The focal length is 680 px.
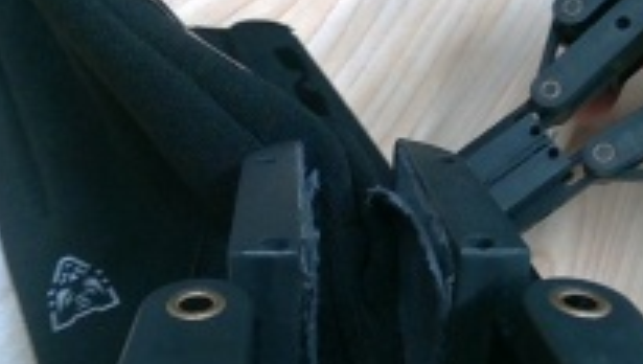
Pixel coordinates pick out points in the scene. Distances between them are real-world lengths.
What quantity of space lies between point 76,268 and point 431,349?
0.101 meters

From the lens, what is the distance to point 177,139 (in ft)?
0.431

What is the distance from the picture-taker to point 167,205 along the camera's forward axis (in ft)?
0.511

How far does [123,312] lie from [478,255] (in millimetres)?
97

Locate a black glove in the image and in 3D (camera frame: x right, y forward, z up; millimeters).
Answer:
(105,130), at (-53, 167, 13)

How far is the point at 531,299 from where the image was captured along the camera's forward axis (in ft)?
0.248

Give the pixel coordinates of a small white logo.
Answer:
(83, 293)

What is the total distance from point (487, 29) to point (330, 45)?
0.236 feet

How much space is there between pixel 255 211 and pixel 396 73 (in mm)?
155

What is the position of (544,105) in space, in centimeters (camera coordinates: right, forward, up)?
(5.8, 18.1, 2.0)

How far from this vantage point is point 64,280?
0.158m

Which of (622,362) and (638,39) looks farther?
(638,39)

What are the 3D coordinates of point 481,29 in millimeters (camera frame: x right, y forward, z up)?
(62, 268, 59)

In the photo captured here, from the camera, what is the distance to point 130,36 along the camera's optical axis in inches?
5.64

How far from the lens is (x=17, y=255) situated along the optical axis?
0.522 feet

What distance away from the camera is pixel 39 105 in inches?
6.69

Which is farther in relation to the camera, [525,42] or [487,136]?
[525,42]

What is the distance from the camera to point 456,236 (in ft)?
0.279

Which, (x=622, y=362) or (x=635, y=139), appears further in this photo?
(x=635, y=139)
